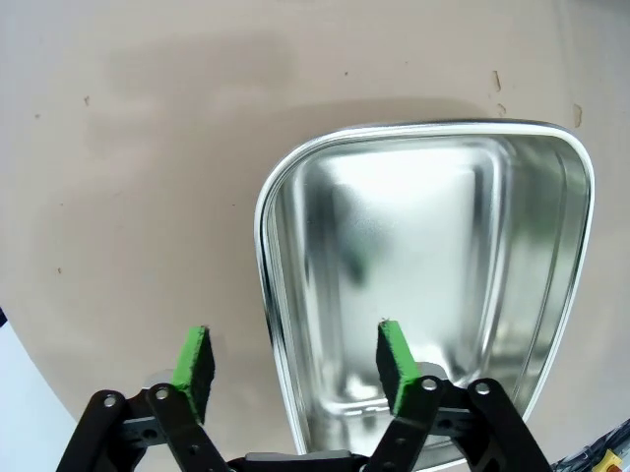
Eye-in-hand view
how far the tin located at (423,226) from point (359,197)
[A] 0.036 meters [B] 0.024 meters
[A]
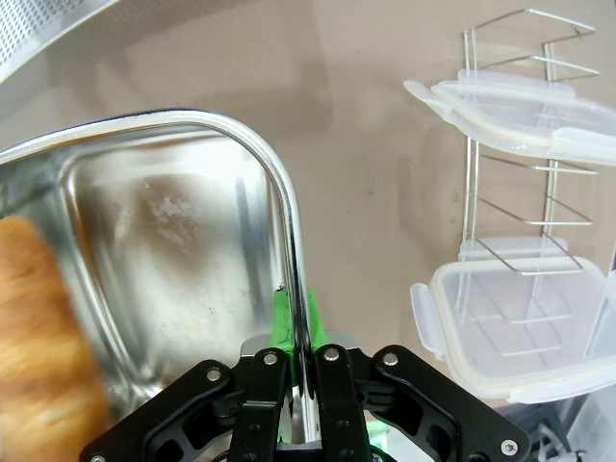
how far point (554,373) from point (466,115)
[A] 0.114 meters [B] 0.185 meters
[B]
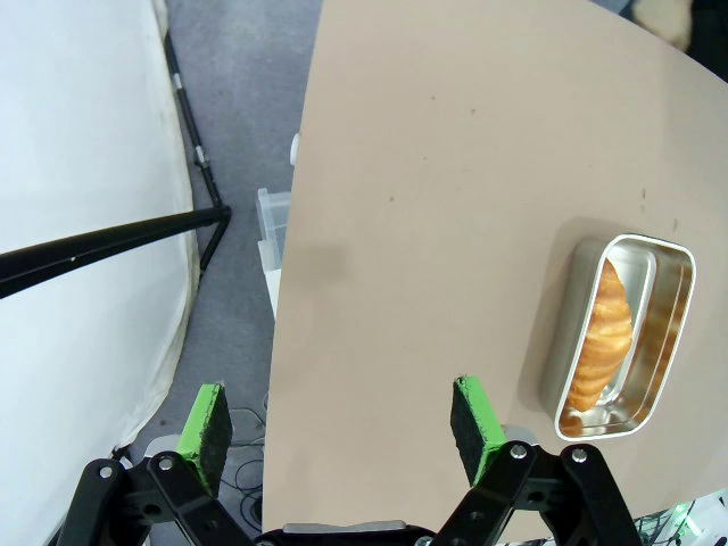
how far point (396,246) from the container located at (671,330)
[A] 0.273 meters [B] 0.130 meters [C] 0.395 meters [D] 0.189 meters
[A]
